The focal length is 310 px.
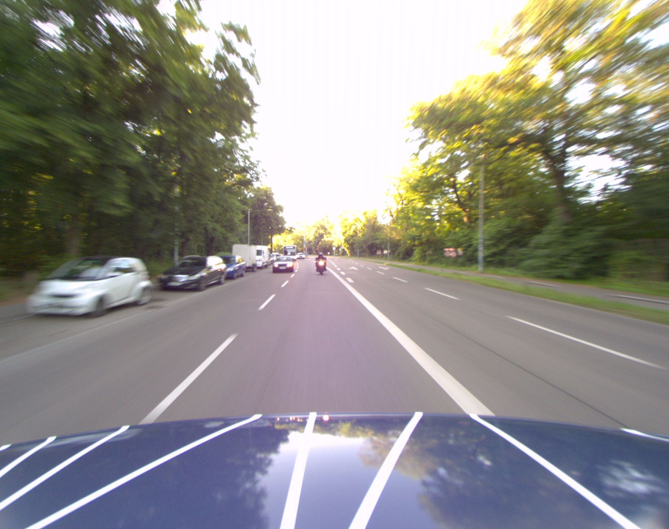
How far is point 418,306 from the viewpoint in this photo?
387 inches

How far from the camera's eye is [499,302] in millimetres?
10802

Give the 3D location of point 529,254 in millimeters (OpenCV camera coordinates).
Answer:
(11917, -663, 20225)

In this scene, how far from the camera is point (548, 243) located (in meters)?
17.2

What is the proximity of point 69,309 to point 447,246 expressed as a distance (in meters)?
31.5

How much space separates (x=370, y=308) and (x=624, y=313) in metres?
6.49

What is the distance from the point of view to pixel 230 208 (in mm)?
28466

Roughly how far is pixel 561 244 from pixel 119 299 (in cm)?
1940

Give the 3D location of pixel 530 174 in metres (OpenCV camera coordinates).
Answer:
(15.06, -6.96, 25.17)

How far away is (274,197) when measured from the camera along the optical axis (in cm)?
6098

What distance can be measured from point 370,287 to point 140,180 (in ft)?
37.3

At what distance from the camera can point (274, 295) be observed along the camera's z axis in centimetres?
1257

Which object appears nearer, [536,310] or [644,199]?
[536,310]

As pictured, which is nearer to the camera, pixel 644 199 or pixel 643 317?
pixel 643 317

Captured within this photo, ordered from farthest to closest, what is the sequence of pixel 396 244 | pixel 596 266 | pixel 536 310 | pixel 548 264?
1. pixel 396 244
2. pixel 548 264
3. pixel 596 266
4. pixel 536 310

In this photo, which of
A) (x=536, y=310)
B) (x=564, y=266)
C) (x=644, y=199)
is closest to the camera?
(x=536, y=310)

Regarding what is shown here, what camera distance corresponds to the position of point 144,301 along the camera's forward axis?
9.50 meters

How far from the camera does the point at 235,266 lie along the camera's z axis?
19622mm

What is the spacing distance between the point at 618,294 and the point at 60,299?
18311mm

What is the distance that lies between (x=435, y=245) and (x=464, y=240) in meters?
6.98

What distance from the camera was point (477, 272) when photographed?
2367 centimetres

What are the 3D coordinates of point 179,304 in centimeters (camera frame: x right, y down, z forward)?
(-541, 138, 1053)

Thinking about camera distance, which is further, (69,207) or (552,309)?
(69,207)
